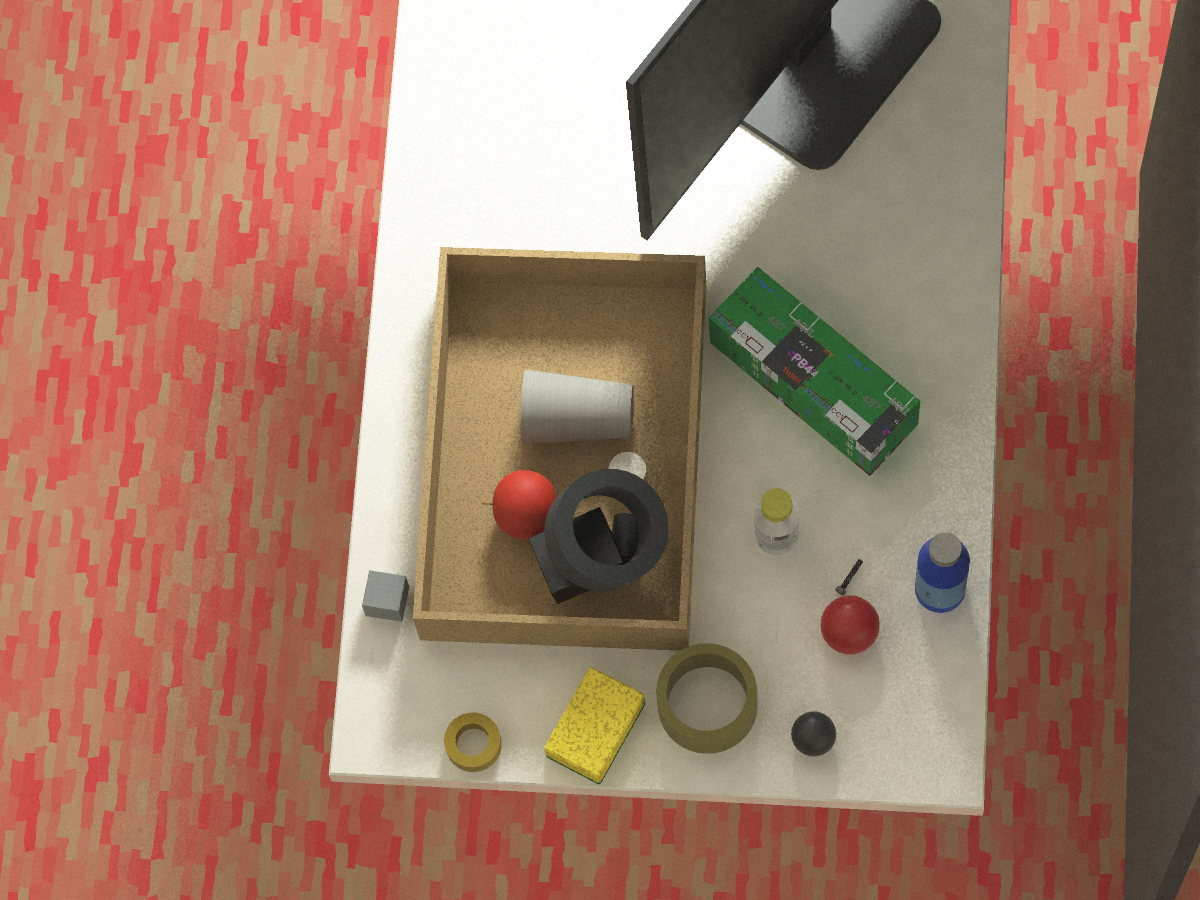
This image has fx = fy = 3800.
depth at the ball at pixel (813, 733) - 359cm
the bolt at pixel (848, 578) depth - 367cm
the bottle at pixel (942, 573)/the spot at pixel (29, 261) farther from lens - The spot at pixel (29, 261)
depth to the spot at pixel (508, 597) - 369cm
